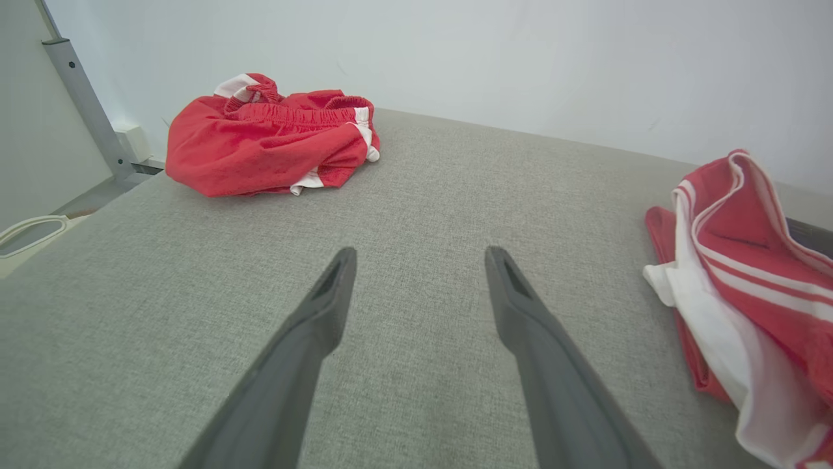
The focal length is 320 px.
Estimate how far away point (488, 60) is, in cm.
52.3
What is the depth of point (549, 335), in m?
0.077
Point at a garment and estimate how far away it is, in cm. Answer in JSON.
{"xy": [319, 145], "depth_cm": 24.5}
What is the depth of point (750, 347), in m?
0.149
